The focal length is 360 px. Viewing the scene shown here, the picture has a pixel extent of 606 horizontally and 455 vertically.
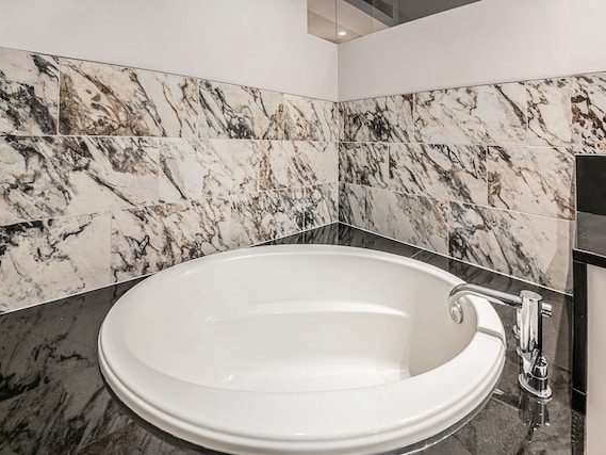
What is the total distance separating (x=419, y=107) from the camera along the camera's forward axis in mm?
1769

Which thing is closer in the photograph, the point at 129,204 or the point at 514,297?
the point at 514,297

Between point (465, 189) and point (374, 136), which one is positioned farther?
point (374, 136)

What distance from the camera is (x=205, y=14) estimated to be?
1.55 meters

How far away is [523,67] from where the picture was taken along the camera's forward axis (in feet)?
4.55

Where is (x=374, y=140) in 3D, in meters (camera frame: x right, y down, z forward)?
(0.40, -0.49, 2.03)

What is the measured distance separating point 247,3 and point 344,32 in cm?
71

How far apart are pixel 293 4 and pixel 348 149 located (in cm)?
84

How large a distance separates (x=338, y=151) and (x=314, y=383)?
4.50 ft

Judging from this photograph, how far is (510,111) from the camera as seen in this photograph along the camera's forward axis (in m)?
1.43

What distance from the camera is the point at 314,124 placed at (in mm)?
2100

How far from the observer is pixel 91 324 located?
3.51 feet

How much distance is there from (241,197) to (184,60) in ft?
2.09

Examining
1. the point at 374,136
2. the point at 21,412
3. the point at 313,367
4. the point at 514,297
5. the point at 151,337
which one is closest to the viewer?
the point at 21,412

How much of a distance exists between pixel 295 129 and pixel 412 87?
25.0 inches

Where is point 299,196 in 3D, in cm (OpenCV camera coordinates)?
(-2, -18, 206)

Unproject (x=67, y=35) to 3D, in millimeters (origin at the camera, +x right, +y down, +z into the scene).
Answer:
(-772, -629, 1179)

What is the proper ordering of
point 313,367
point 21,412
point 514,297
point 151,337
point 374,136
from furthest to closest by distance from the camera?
point 374,136 > point 313,367 > point 151,337 > point 514,297 > point 21,412

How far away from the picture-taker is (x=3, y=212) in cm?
108

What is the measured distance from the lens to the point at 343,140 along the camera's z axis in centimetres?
224

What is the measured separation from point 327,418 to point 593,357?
598 millimetres

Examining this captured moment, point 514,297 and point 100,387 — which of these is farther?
point 514,297

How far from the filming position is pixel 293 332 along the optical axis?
5.24 feet
